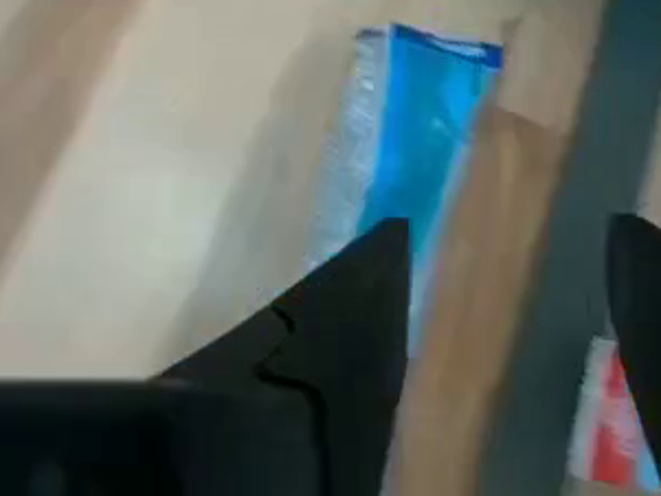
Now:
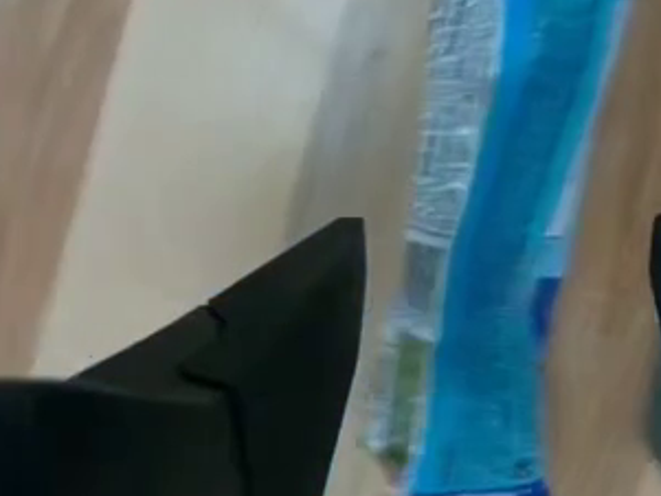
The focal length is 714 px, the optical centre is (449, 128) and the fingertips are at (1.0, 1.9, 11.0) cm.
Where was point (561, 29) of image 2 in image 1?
[421, 159]
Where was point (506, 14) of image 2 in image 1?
[381, 144]
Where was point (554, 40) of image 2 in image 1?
[416, 167]
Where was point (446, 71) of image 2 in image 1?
[334, 182]
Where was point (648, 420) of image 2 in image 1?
[472, 488]
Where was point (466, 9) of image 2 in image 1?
[353, 136]
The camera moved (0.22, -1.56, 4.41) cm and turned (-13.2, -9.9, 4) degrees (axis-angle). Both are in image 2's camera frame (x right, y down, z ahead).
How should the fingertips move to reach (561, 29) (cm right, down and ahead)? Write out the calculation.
Same point in image 1: (421, 159)
Lens distortion: small
Without the rotation = (421, 159) rotated by (13.2, 9.9, -4) degrees = (542, -10)
Shift in y = -10 − 29 = -39 px
Pixels from centre = -10 − 128 = -138 px
Depth = (focal length × move down − pixels from centre × move ahead) ÷ shift = (714 × (-1.56) − (-138) × 4.41) ÷ (-39) = (-1113.84 − (-608.58)) ÷ (-39) = -505.26 ÷ (-39) = 13.0 cm
Right of the camera = (x − centre x) × depth ÷ focal length = (561 − 449) × 13.0 ÷ 714 = 2.0 cm
Down from the camera = (y − centre y) × depth ÷ focal length = (29 − 128) × 13.0 ÷ 714 = -1.8 cm
From the fingertips = (right, down, depth) − fingertips = (2.0, -1.8, 13.0) − (1.0, 1.9, 11.0) = (1.0, -3.7, 2.0) cm
Is that point where the fingertips would close? no
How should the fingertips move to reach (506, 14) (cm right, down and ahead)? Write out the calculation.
Same point in image 1: (381, 144)
Lens distortion: small
Without the rotation = (381, 144) rotated by (13.2, 9.9, -4) degrees = (500, -22)
Shift in y = -22 − 14 = -36 px
Pixels from centre = -22 − 128 = -150 px
Depth = (focal length × move down − pixels from centre × move ahead) ÷ shift = (714 × (-1.56) − (-150) × 4.41) ÷ (-36) = (-1113.84 − (-661.5)) ÷ (-36) = -452.34 ÷ (-36) = 12.6 cm
Right of the camera = (x − centre x) × depth ÷ focal length = (506 − 449) × 12.6 ÷ 714 = 1.0 cm
Down from the camera = (y − centre y) × depth ÷ focal length = (14 − 128) × 12.6 ÷ 714 = -2.0 cm
From the fingertips = (right, down, depth) − fingertips = (1.0, -2.0, 12.6) − (1.0, 1.9, 11.0) = (0.0, -3.9, 1.6) cm
Is that point where the fingertips would close? no
